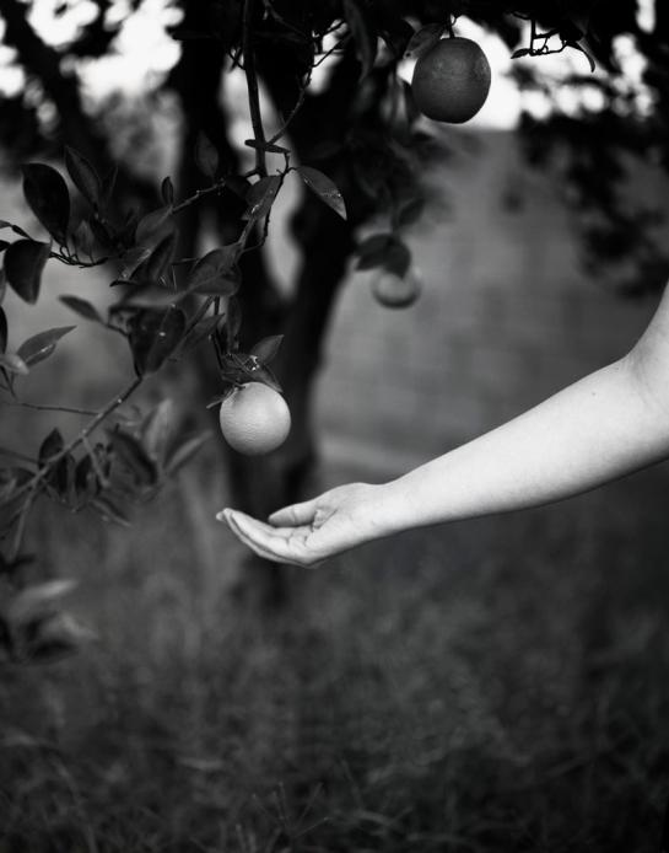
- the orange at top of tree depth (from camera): 1.095 metres
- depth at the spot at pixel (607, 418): 1.075 metres
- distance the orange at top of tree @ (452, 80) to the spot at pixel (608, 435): 0.335 metres
